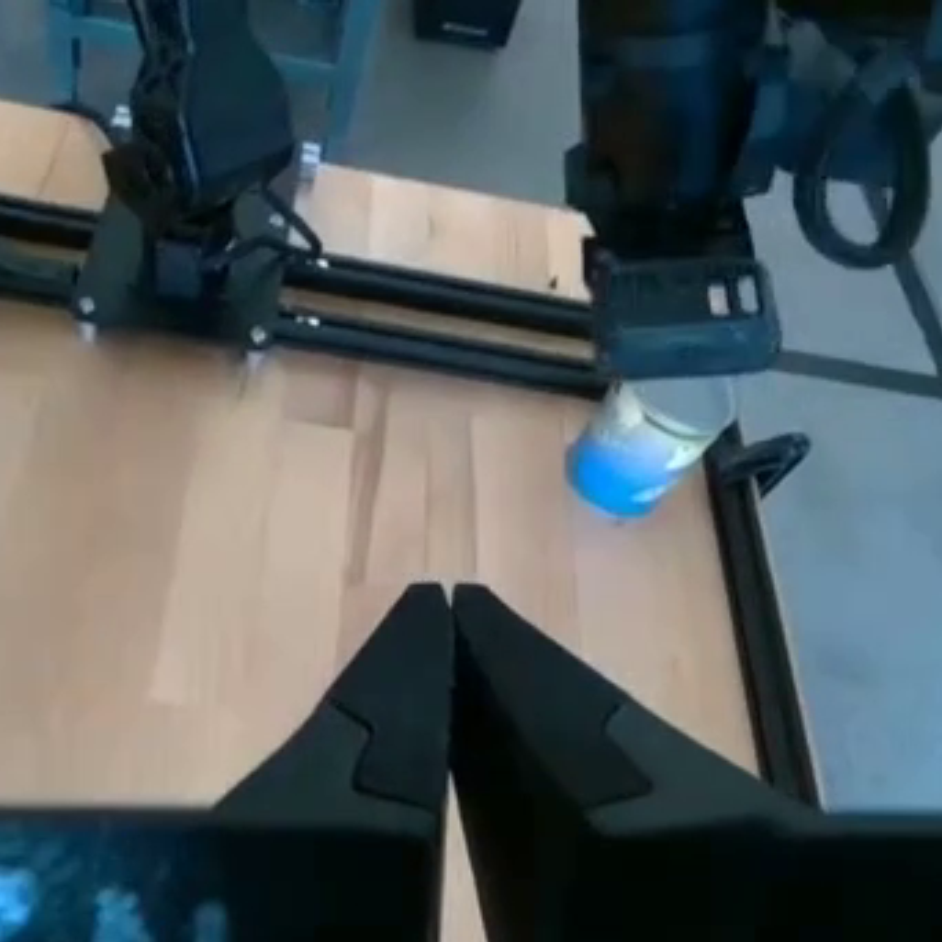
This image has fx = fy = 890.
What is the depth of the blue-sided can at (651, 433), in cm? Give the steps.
Physical size ≈ 6.1 cm
Opposite edges: (610, 396), (687, 466)
Size in pixels = √((687 − 610)² + (466 − 396)²) = 104 px
Depth = focal length × physical size / size in pixels = 890 × 6.1 / 104 = 52.2 cm
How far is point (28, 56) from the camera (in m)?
1.963
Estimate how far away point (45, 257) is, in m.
0.560
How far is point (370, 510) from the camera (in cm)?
53.4
